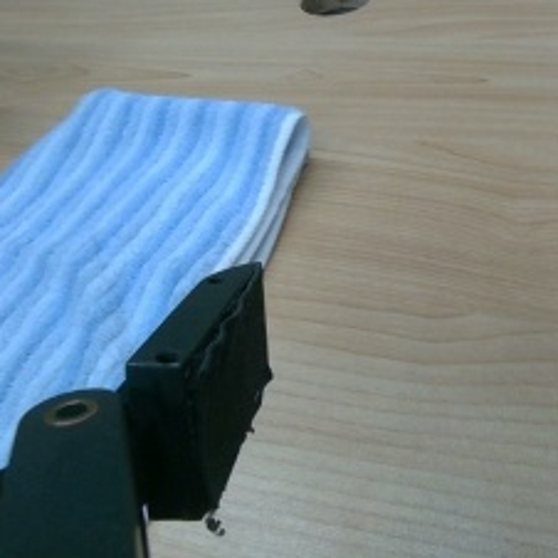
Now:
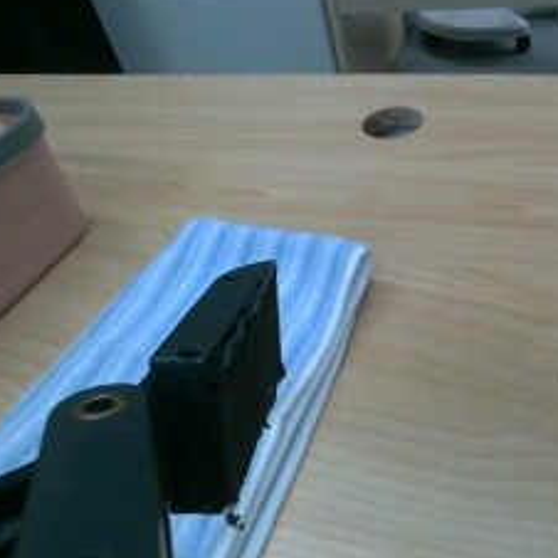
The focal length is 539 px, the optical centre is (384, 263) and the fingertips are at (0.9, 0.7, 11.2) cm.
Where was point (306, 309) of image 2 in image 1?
[231, 186]
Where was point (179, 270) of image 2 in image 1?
[74, 149]
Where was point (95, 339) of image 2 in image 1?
out of view
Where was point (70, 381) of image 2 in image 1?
out of view
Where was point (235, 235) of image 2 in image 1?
[144, 107]
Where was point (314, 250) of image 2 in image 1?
[240, 120]
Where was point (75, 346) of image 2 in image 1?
out of view
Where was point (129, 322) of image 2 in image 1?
[9, 209]
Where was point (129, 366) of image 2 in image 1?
[7, 256]
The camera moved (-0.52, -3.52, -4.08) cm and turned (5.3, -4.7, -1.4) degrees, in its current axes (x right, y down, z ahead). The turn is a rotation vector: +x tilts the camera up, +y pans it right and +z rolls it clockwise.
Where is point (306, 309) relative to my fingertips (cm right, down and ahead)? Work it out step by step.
Match in image 1: (231, 186)
Lens distortion: small
With the camera's turn undone = (231, 186) rotated by (-5.3, 4.7, 1.4) degrees = (280, 234)
Shift in y = 234 - 309 = -75 px
Pixels from centre = 234 - 263 = -29 px
Depth = (focal length · move down - pixels from centre · move ahead) / shift = (539 · (-3.52) - (-29) · (-4.08)) / (-75) = (-1897.28 - 118.32) / (-75) = -2015.6 / (-75) = 26.9 cm
Right of the camera = (x - centre x) · depth / focal length = (306 - 384) · 26.9 / 539 = -3.9 cm
Down from the camera = (y - centre y) · depth / focal length = (309 - 263) · 26.9 / 539 = 2.3 cm
Offset = (right, down, depth) - fingertips = (-3.9, 2.3, 26.9) - (0.9, 0.7, 11.2) = (-4.8, 1.6, 15.7) cm
Would closing now pinch that exact spot? no
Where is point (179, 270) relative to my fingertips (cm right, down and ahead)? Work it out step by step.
Match in image 1: (74, 149)
Lens distortion: small
With the camera's turn undone = (74, 149) rotated by (-5.3, 4.7, 1.4) degrees = (137, 197)
Shift in y = 197 - 270 = -73 px
Pixels from centre = 197 - 263 = -66 px
Depth = (focal length · move down - pixels from centre · move ahead) / shift = (539 · (-3.52) - (-66) · (-4.08)) / (-73) = (-1897.28 - 269.28) / (-73) = -2166.56 / (-73) = 29.7 cm
Right of the camera = (x - centre x) · depth / focal length = (179 - 384) · 29.7 / 539 = -11.3 cm
Down from the camera = (y - centre y) · depth / focal length = (270 - 263) · 29.7 / 539 = 0.4 cm
Offset = (right, down, depth) - fingertips = (-11.3, 0.4, 29.7) - (0.9, 0.7, 11.2) = (-12.2, -0.3, 18.5) cm
Would closing now pinch that exact spot? no
